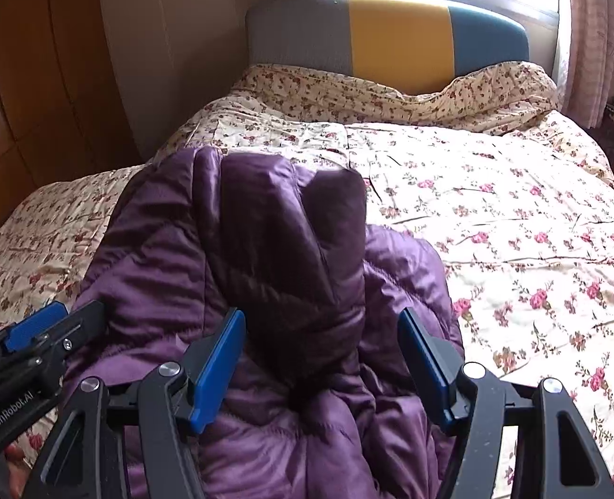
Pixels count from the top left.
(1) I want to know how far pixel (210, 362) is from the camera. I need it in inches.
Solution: 3.2 in
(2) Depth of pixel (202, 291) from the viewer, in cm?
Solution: 14.0 cm
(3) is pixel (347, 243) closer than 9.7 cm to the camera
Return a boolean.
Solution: false
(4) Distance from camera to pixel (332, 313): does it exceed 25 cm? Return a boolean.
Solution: false
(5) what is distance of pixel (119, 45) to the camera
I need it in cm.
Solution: 107.8 cm
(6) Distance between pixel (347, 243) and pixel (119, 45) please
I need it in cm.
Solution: 184.2 cm
